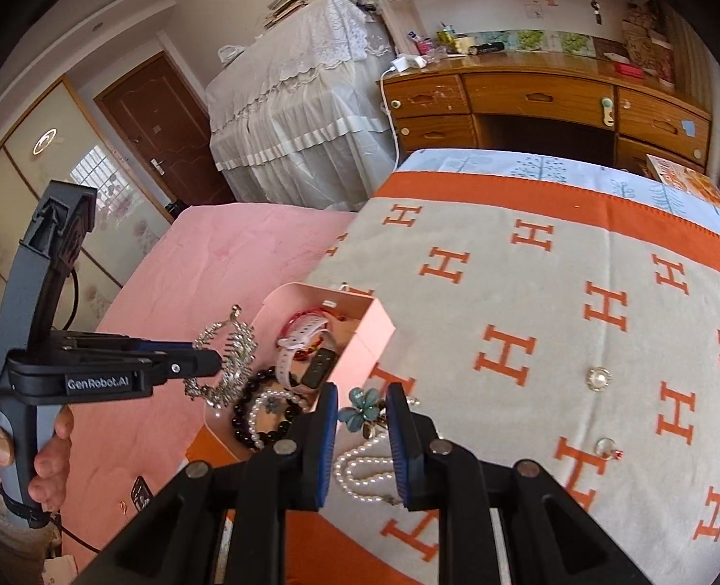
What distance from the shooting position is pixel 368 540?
6.24 inches

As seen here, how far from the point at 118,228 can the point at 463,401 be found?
2.664 metres

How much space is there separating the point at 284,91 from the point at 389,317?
1.372 metres

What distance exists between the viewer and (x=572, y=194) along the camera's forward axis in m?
0.286

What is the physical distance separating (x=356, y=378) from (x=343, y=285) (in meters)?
0.132

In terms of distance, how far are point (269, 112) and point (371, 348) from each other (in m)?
1.474

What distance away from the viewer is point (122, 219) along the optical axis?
5.803 feet

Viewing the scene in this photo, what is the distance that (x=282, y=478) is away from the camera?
0.067m

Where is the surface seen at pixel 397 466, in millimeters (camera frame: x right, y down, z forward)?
(12, 53, 79)

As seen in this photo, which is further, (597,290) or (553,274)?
(553,274)

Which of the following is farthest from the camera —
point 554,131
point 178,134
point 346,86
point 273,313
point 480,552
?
point 178,134

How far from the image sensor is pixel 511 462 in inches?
6.27

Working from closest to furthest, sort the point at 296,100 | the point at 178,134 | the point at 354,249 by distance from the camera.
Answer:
the point at 354,249 → the point at 296,100 → the point at 178,134

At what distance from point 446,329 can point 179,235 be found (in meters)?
1.505

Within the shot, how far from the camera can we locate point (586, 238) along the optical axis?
0.794ft

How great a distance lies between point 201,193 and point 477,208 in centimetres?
315.1

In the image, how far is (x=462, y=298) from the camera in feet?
0.868

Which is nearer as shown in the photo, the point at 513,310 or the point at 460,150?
the point at 513,310

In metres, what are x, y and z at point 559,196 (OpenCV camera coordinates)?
(0.250, -0.126, 0.292)

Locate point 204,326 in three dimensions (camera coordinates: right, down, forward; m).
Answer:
(-0.396, 0.080, 0.667)

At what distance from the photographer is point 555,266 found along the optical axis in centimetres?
24.0

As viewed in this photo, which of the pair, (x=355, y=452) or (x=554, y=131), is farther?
(x=554, y=131)

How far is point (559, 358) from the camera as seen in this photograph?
18.9 cm
